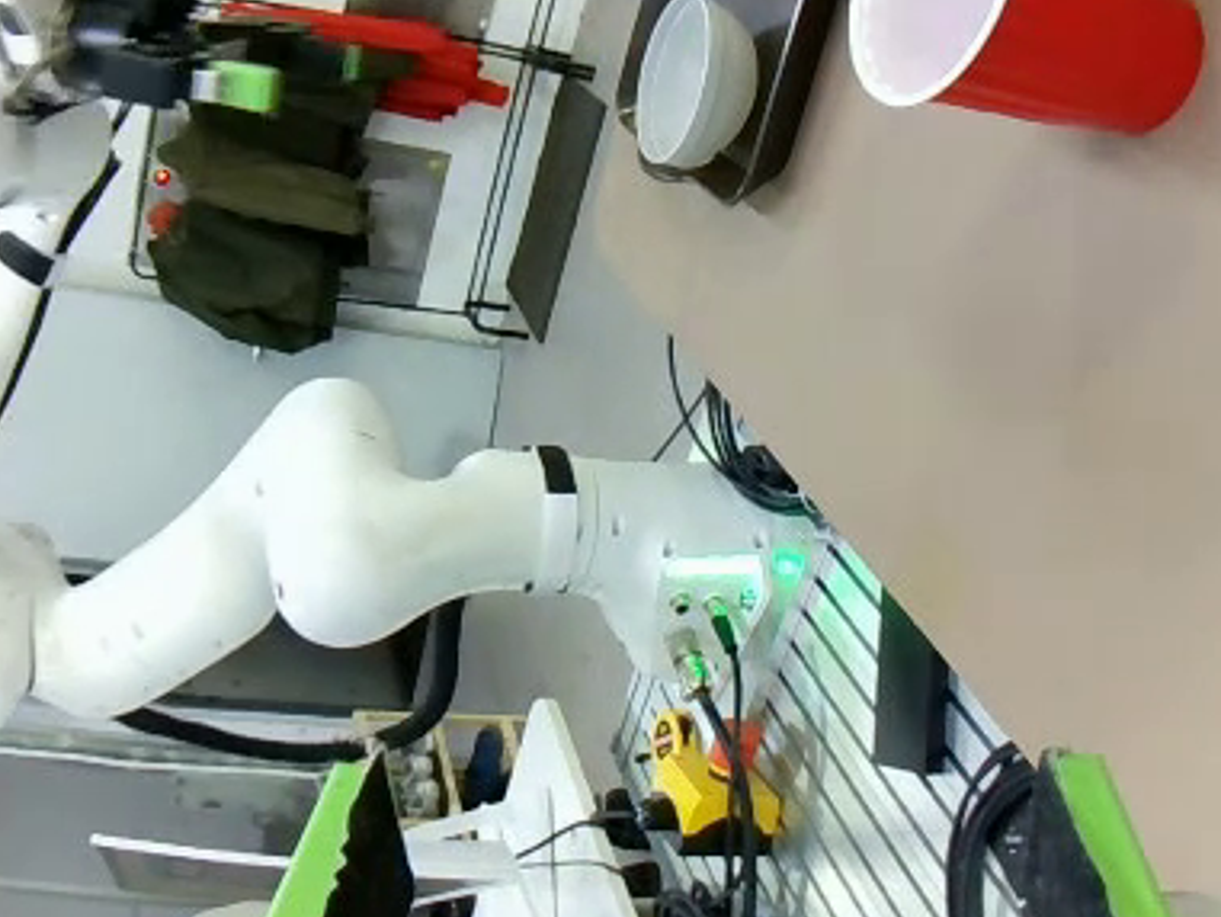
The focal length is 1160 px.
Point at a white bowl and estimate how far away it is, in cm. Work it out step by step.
Pixel: (700, 75)
Endpoints: (681, 169), (714, 6)
Span in pixels = sqrt((714 - 681)**2 + (169 - 6)**2) = 166 px
Actual span ~ 10.4 cm
Depth = focal length * actual span / span in pixels = 1160 * 10.4 / 166 = 72.7 cm
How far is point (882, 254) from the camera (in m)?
0.579
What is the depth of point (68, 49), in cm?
59.2
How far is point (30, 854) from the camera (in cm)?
317.3
